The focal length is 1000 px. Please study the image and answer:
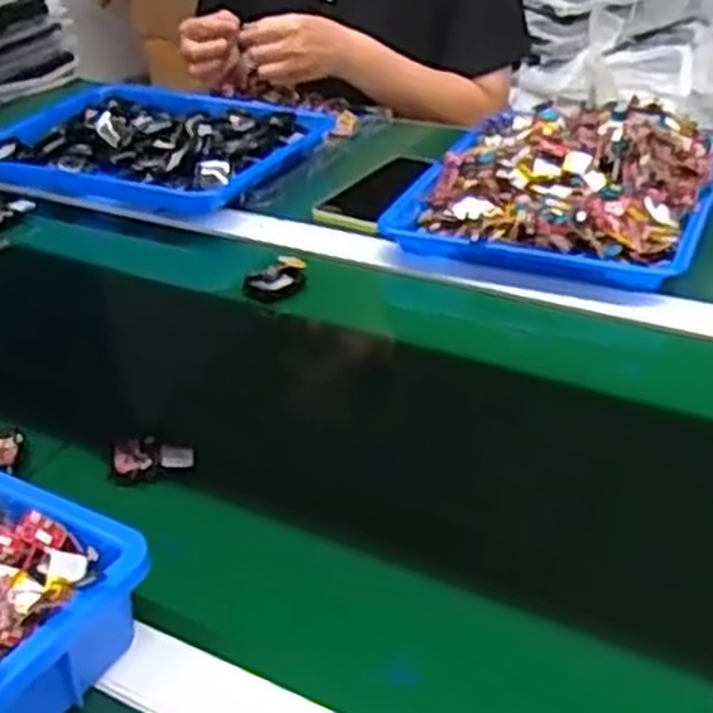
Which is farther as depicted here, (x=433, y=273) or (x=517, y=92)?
(x=517, y=92)

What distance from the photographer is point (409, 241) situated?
81.4 cm

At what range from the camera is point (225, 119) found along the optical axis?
1.01 meters

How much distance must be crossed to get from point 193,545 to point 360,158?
1.854ft

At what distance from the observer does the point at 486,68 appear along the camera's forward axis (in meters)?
1.17

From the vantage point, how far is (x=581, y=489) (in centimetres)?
122.9

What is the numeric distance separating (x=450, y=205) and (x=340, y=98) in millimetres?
340

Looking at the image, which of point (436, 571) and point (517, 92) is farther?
point (517, 92)

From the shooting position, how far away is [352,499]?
1.28m

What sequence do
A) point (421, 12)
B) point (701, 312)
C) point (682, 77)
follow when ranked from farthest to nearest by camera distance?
point (682, 77), point (421, 12), point (701, 312)

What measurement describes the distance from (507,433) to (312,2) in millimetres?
589

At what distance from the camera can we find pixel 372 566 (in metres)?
0.61

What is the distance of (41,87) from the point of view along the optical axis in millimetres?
1225

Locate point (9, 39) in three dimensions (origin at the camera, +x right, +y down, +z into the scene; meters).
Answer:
(-0.415, -0.380, 1.171)

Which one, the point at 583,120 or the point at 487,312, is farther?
the point at 583,120

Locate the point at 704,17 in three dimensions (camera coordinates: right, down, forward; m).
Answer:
(0.561, -0.549, 1.636)

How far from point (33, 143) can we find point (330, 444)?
1.755ft

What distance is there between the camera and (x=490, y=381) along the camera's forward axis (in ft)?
4.39

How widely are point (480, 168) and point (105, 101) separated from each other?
442 millimetres

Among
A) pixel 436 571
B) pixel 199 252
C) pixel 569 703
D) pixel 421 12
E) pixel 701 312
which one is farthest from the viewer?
pixel 436 571

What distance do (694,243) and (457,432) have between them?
0.59 m

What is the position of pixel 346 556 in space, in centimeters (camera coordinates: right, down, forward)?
(-0.6, 12.0, 60.7)

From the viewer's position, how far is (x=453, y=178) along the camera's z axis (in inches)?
34.32
